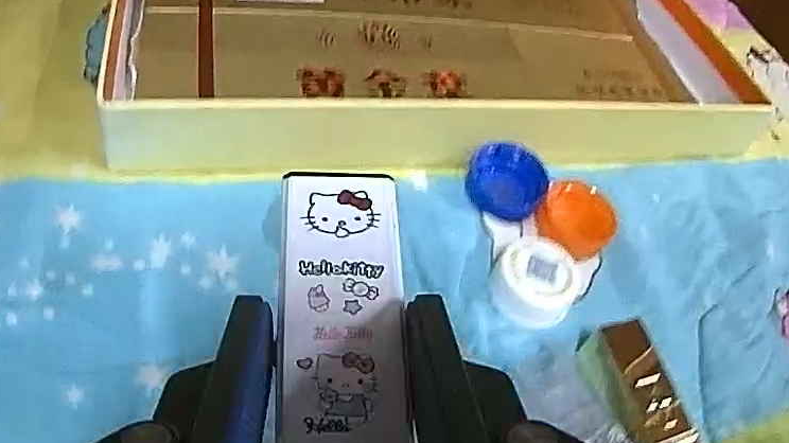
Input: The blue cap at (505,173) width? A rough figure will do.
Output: ~3 cm
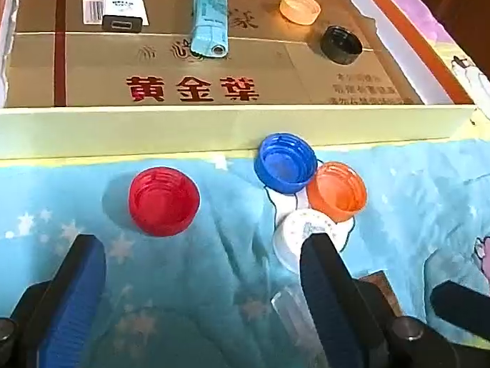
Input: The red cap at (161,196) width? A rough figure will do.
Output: ~3 cm
